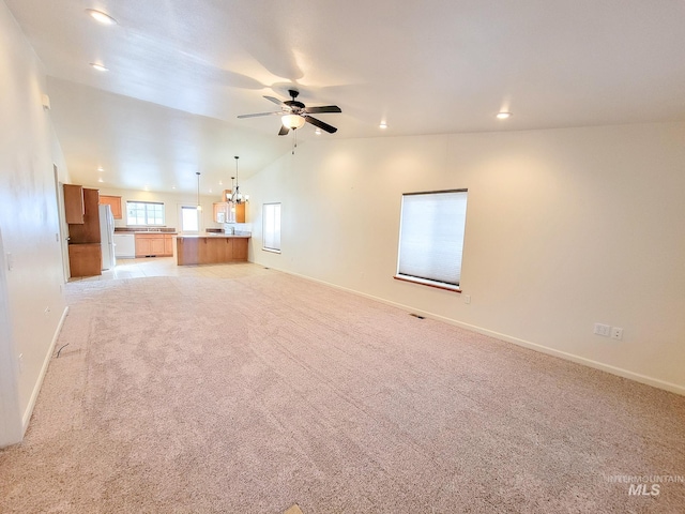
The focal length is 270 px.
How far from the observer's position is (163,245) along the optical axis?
33.5 feet

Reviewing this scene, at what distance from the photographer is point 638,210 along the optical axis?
256cm

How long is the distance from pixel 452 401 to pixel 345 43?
289cm

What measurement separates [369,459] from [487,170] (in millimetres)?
3402

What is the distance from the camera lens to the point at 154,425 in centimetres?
179

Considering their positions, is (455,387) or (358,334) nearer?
(455,387)

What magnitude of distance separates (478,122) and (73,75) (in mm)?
4943

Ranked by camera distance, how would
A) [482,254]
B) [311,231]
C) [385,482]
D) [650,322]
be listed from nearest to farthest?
[385,482]
[650,322]
[482,254]
[311,231]

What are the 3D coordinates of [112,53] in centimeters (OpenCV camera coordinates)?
(-226, -200, 267)

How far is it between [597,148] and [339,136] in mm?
3803

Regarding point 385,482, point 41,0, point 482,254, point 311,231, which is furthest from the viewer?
point 311,231

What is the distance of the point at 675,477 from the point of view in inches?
62.2

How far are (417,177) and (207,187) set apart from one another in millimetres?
8582

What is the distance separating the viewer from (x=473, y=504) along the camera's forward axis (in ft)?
4.46

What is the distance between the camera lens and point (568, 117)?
8.59ft

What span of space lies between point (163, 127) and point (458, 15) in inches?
216

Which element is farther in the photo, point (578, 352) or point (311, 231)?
point (311, 231)

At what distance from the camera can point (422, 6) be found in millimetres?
1583

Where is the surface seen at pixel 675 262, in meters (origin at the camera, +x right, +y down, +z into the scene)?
(2.98, 0.05, 2.43)

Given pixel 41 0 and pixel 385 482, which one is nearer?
pixel 385 482

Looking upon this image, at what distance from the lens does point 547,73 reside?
1.99 metres

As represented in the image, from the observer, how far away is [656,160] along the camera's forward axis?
247cm

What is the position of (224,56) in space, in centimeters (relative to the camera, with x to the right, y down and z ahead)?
(-107, -182, 247)
